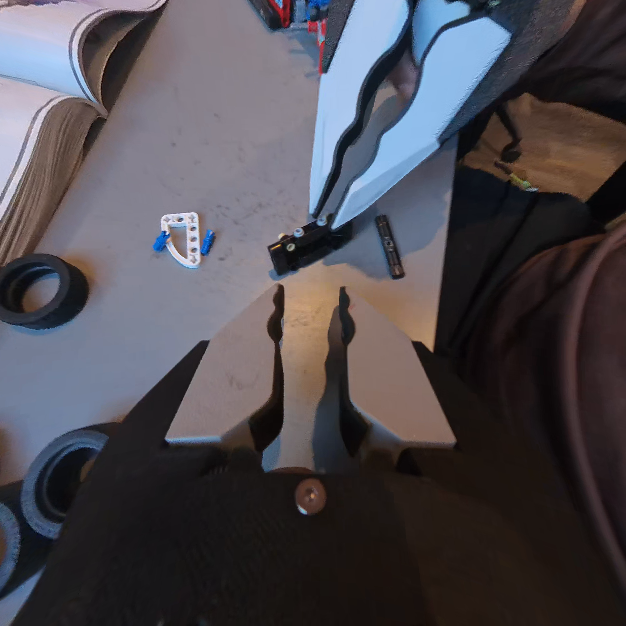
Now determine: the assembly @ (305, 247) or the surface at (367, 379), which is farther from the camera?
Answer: The assembly @ (305, 247)
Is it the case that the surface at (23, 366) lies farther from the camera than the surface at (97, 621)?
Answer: Yes
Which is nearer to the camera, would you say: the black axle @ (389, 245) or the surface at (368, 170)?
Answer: The surface at (368, 170)
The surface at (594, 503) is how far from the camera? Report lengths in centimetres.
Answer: About 15.0 cm
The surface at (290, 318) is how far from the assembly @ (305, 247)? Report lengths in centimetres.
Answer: About 4.6 cm
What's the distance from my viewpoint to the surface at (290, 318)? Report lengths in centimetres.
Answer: About 16.5 cm
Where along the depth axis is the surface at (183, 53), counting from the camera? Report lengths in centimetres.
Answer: About 22.4 cm
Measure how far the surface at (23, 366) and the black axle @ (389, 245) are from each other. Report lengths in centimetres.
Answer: About 22.9 cm
